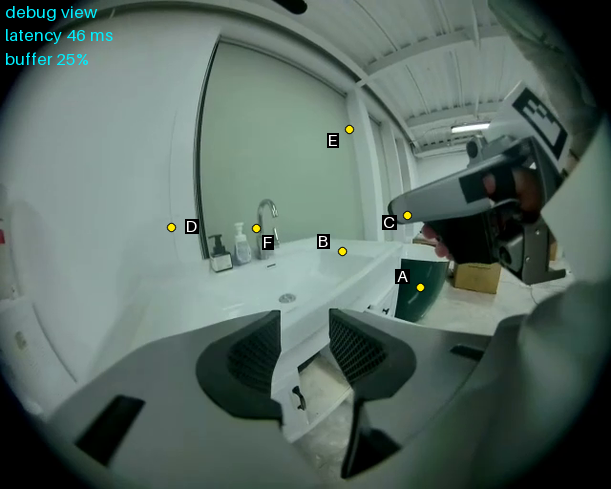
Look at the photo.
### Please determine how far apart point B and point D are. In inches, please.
29.9 inches

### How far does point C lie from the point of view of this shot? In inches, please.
4.2 inches

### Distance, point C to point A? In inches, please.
38.5 inches

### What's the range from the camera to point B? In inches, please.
27.9 inches

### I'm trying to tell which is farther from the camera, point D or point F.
point F

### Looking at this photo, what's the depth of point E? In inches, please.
54.7 inches

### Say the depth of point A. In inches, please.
30.1 inches

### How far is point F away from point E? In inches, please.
62.9 inches

